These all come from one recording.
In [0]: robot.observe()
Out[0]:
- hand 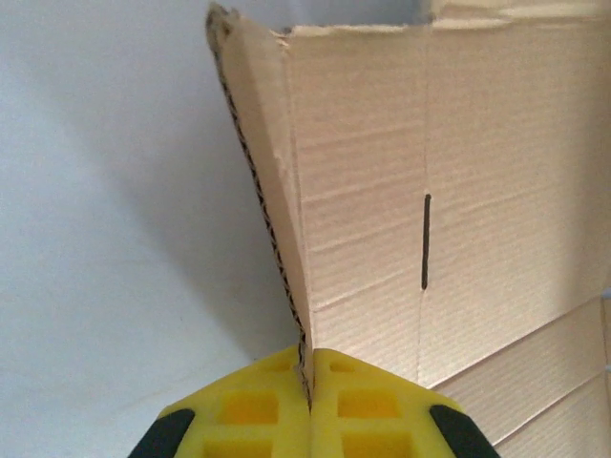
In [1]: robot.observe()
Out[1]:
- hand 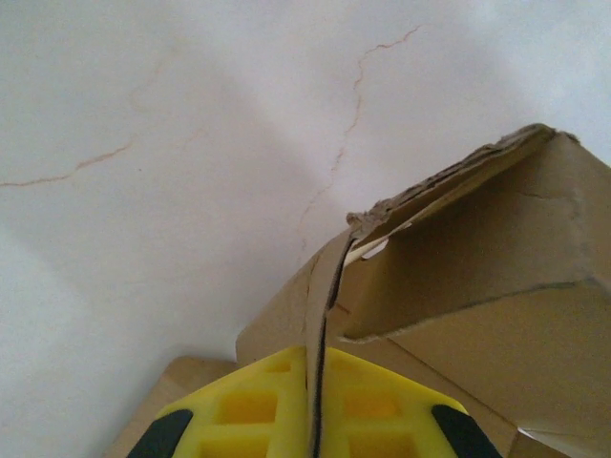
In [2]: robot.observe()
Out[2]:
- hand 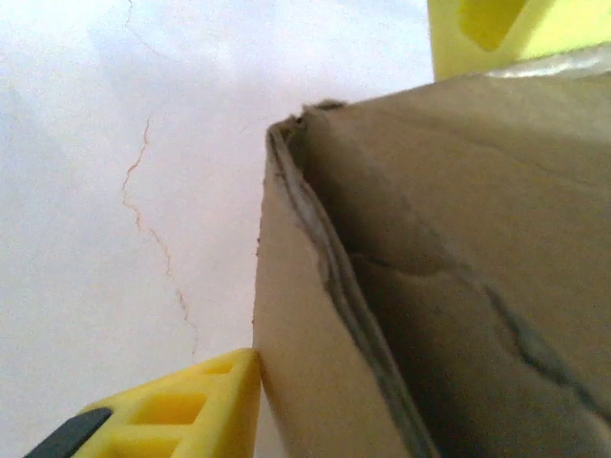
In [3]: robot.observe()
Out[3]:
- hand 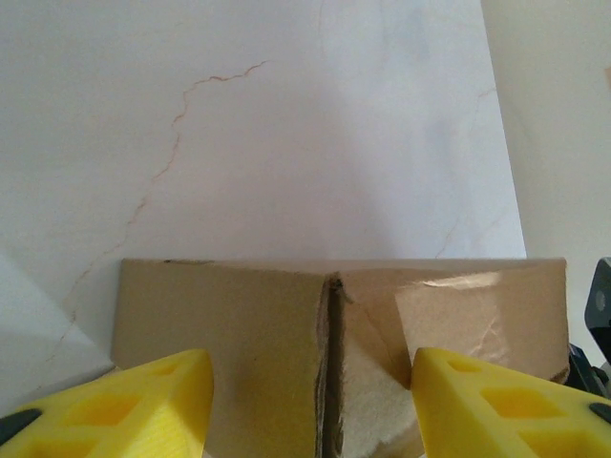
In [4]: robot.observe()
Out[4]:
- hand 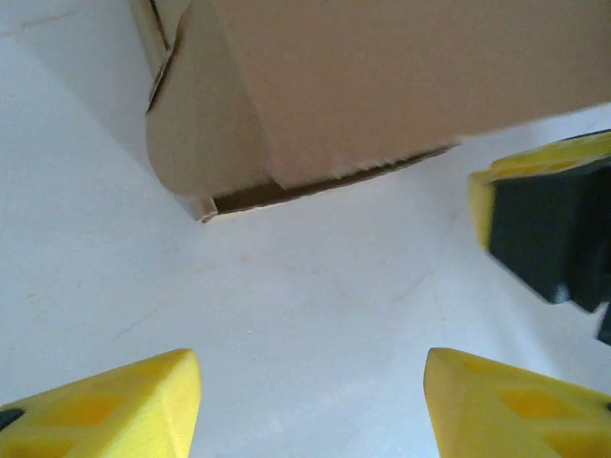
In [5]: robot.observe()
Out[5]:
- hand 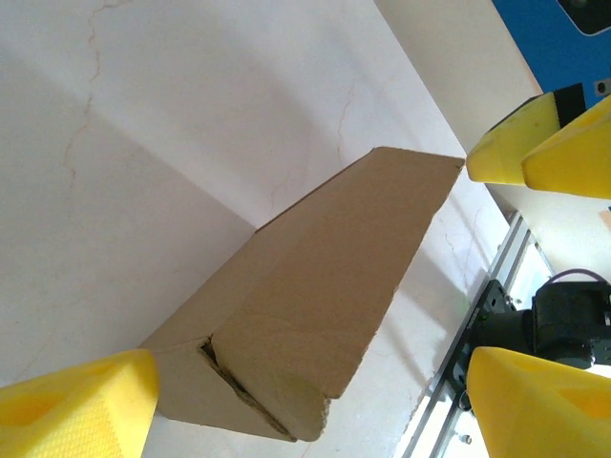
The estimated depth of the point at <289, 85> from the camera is forty-two centimetres.
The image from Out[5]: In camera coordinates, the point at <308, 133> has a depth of forty-two centimetres.
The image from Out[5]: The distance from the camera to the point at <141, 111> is thirty centimetres.
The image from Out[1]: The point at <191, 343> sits eighteen centimetres from the camera.
